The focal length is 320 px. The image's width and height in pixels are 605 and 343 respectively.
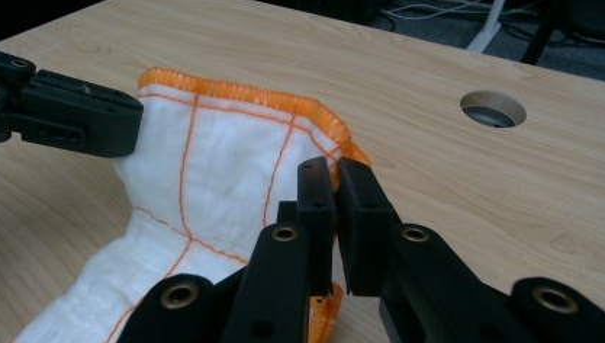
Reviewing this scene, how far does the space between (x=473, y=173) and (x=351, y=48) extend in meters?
0.194

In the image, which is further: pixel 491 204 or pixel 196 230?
pixel 491 204

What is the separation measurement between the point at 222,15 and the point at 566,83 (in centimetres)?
39.1

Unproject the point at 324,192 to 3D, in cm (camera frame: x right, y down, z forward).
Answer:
(0.6, 0.5, 8.2)

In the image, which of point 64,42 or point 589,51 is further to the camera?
point 589,51

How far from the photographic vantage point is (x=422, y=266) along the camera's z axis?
6.0cm

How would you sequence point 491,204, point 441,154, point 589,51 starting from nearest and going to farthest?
point 491,204 → point 441,154 → point 589,51

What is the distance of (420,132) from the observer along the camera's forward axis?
9.75 inches

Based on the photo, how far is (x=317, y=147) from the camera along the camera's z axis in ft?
0.365

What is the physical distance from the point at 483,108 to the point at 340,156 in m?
0.238

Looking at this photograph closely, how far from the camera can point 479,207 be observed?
200 mm

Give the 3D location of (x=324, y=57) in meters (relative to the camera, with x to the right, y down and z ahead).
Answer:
(0.023, -0.120, 0.333)

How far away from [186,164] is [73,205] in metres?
0.136

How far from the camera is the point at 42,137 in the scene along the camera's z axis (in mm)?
123

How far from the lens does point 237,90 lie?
0.400 ft

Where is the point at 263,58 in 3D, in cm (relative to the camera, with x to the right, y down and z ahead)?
(-4.2, -12.0, 33.7)

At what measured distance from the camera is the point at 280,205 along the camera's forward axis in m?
0.088

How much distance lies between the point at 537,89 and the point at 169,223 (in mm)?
316

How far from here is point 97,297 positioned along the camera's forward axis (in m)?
0.167

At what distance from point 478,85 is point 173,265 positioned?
0.288m

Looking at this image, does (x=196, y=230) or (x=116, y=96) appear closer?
(x=116, y=96)

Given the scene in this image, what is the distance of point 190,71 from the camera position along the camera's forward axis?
0.328 metres

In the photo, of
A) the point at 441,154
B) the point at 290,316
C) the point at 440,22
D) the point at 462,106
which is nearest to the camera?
the point at 290,316
